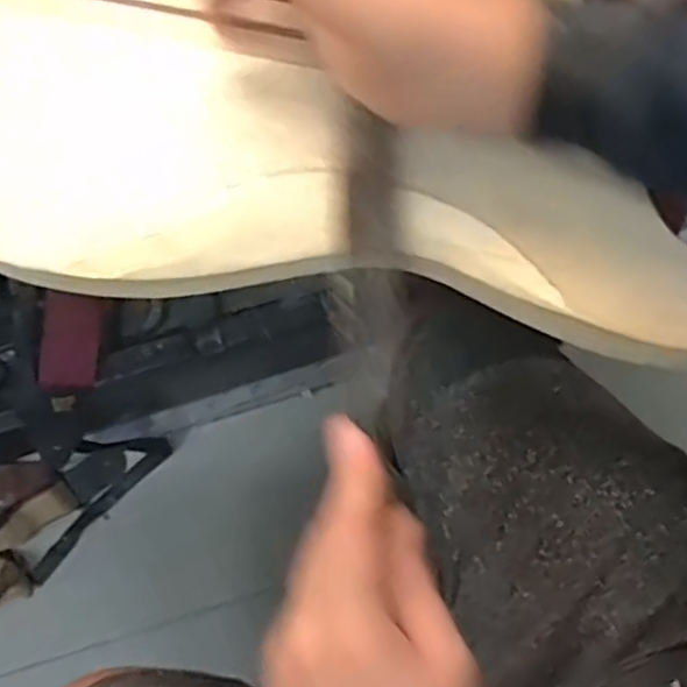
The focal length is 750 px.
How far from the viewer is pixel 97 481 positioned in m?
1.106

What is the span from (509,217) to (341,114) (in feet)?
0.312

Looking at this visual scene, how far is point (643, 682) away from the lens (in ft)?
1.355

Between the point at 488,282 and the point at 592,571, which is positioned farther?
the point at 592,571

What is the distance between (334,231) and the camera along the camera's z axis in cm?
35.8

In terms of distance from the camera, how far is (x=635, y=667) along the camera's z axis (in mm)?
442

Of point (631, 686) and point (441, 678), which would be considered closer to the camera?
point (441, 678)

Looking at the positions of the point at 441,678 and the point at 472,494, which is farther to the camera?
the point at 472,494

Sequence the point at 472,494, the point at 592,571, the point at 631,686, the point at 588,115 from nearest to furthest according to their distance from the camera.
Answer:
the point at 588,115
the point at 631,686
the point at 592,571
the point at 472,494

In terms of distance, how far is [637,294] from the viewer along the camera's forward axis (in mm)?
349

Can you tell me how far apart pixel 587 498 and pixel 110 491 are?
0.792 m

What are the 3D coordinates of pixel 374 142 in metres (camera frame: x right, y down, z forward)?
(0.015, -0.096, 0.356)

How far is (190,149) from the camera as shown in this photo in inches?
14.63

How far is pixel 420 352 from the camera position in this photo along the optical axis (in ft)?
1.930

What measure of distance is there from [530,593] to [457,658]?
0.652 feet

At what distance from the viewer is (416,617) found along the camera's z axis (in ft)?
1.072

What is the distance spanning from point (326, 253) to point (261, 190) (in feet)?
0.146

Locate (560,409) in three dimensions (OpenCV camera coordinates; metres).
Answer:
(0.162, 0.049, 0.555)

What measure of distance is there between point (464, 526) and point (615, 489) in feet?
0.373

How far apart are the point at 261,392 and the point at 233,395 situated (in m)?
0.044

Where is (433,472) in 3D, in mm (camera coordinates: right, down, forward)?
(71, 100, 584)

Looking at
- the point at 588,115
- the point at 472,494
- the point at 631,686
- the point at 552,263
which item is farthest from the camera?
the point at 472,494

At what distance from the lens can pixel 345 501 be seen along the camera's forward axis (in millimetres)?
329
